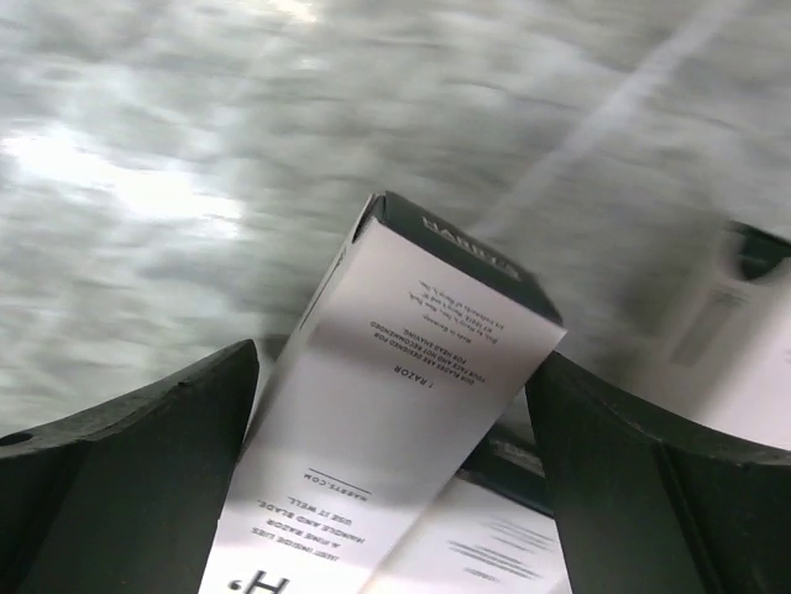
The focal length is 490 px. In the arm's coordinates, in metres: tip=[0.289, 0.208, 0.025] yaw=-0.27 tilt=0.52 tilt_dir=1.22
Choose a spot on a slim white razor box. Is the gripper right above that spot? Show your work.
Slim white razor box: at (396, 458)
Spot straight below the gripper: (387, 354)
Error right in the image ≈ 0.002 m
Error up in the image ≈ -0.019 m
Image right, in the arm's axes = (cos(yaw), sin(yaw)) = (cos(-0.27), sin(-0.27)) = (0.964, -0.267)
Image up, in the arm's axes = (-sin(yaw), cos(yaw)) = (0.267, 0.964)
Move = error right × image right + error up × image up = 0.002 × (0.964, -0.267) + (-0.019) × (0.267, 0.964) = (-0.003, -0.019) m
New position = tip + move = (0.289, 0.208) + (-0.003, -0.019) = (0.286, 0.189) m
Distance to move = √((-0.003)² + (-0.019)²) = 0.019 m
Lined up (within 0.02 m)? 0.019 < 0.02, so yes
